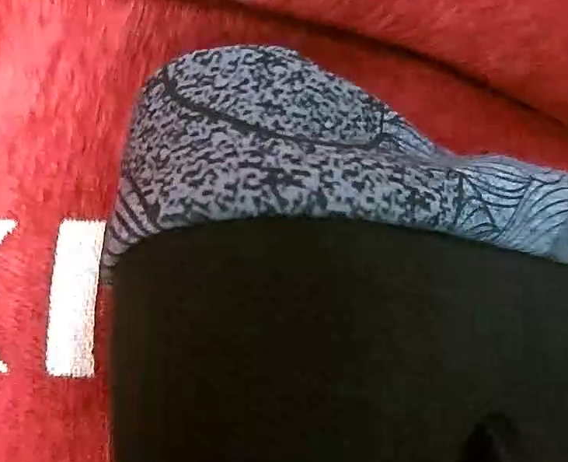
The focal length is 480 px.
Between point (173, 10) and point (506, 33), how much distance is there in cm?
13.6

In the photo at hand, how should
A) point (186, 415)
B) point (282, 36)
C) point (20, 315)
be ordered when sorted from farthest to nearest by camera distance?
point (282, 36) → point (20, 315) → point (186, 415)

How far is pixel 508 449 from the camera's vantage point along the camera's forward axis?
0.284ft

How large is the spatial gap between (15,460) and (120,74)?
0.466ft

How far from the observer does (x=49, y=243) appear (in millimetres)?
148

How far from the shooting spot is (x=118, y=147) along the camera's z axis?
16.3 centimetres

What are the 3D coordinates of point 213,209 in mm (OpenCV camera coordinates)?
(-14, -4, 97)

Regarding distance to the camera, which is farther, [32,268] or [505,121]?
[505,121]

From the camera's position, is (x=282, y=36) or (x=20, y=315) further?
(x=282, y=36)

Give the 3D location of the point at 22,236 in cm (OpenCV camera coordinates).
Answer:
(-9.0, -0.1, 14.7)

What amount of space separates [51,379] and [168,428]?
78 mm

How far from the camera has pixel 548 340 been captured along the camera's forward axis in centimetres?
11.6

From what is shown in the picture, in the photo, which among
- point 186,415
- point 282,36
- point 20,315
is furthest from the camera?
point 282,36

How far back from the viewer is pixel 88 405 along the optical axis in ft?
0.442

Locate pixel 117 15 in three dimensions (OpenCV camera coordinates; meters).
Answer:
(-0.071, -0.091, 0.178)

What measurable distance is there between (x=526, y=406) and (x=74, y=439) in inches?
5.30

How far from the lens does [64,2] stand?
0.172 m

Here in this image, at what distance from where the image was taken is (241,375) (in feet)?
0.268

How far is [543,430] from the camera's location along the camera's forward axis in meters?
0.108

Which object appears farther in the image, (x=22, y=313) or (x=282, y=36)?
(x=282, y=36)

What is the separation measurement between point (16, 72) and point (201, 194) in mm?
126

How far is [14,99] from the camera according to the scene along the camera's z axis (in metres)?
0.160
